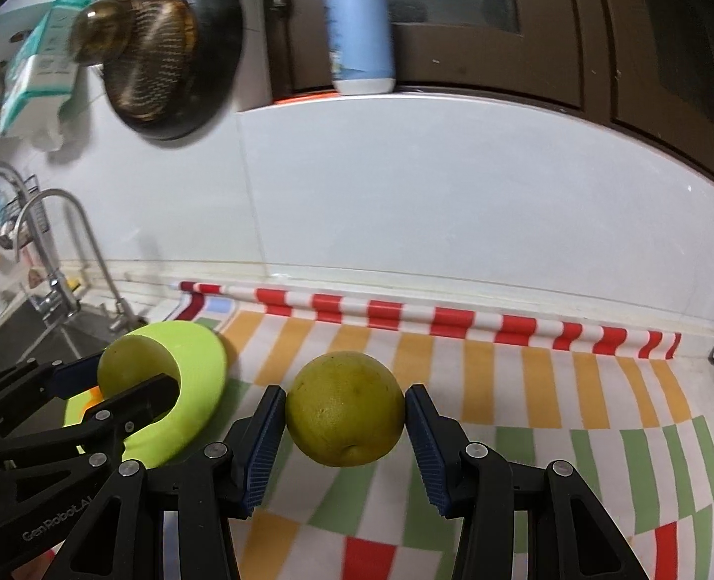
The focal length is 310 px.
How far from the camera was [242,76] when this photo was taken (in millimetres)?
253

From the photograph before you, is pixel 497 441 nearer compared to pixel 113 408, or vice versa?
pixel 113 408

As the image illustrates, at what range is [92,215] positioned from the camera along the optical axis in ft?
1.333

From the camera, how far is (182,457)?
0.209 meters

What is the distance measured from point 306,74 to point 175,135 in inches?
6.68

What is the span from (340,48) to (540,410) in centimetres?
38.8

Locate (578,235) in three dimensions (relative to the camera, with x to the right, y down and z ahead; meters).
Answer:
(0.227, -0.059, 0.251)

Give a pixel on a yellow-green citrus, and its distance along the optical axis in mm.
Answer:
[345,407], 100 mm

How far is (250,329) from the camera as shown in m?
0.360

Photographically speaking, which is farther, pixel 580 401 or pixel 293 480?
pixel 580 401

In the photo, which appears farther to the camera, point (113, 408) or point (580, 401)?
point (580, 401)

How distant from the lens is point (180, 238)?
1.254 ft

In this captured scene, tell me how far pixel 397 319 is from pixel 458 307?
69 mm

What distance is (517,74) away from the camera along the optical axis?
0.776 feet

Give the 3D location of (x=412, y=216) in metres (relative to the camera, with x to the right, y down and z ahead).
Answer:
(0.054, -0.073, 0.294)

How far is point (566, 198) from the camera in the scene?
23.7 centimetres

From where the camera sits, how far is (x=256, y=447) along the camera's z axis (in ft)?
0.253

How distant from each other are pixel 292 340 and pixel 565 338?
0.315 m
